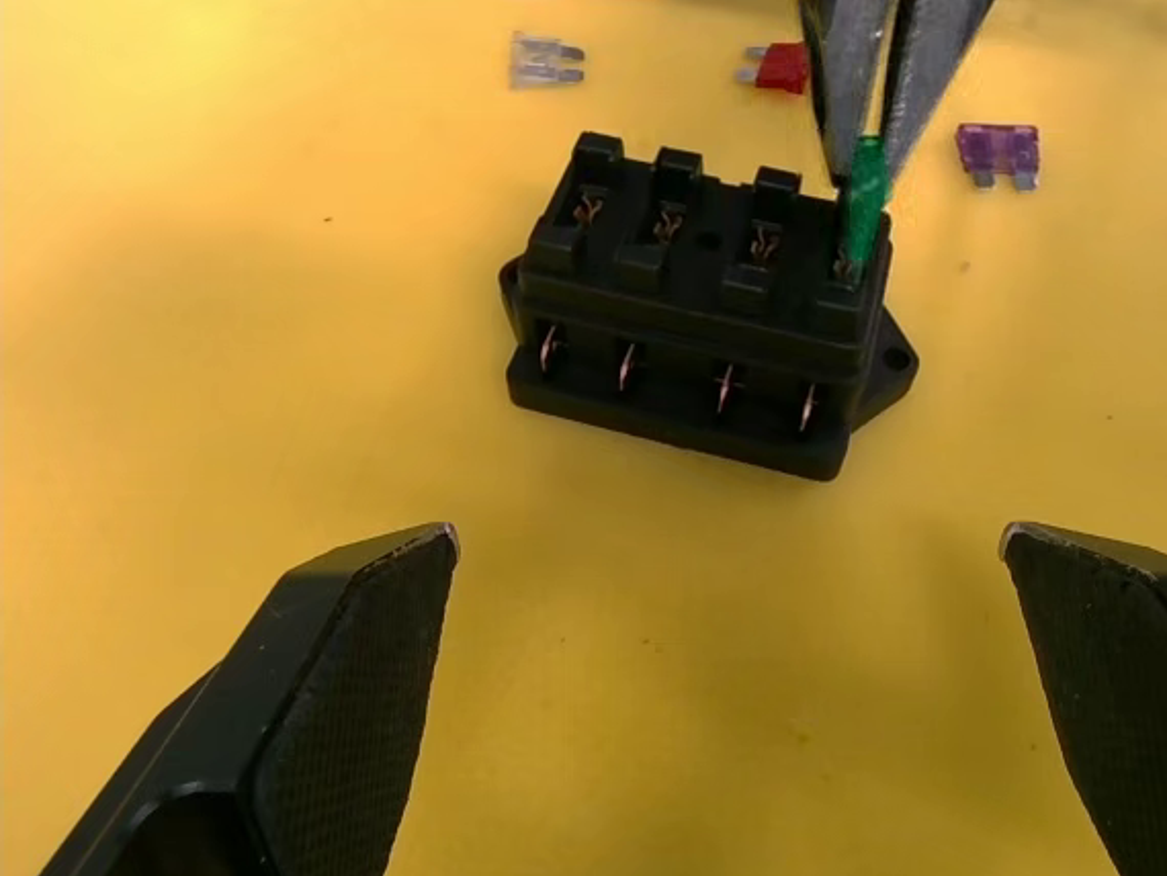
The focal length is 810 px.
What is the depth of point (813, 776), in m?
0.123
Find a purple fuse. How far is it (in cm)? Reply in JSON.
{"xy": [996, 146], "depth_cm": 19.4}
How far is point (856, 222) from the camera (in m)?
0.130
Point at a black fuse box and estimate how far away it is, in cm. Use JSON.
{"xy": [707, 336], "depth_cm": 13.9}
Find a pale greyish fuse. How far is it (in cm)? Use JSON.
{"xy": [547, 60], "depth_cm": 21.3}
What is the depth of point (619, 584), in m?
0.143
